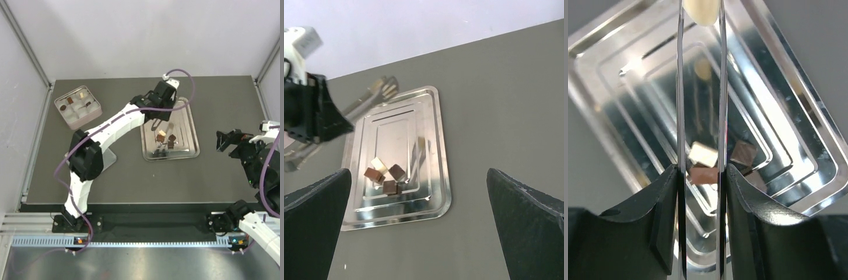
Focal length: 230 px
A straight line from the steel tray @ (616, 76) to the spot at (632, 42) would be 4.6 cm long.
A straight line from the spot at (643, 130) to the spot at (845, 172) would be 26.4 cm long.
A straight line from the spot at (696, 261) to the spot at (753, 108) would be 21.4 cm long.
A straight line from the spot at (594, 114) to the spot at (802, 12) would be 28.8 cm long.
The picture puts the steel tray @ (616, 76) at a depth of 28.5 cm.
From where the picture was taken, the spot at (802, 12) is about 28.1 cm away.
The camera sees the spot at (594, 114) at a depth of 28.4 cm.
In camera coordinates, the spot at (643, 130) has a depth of 29.2 cm.
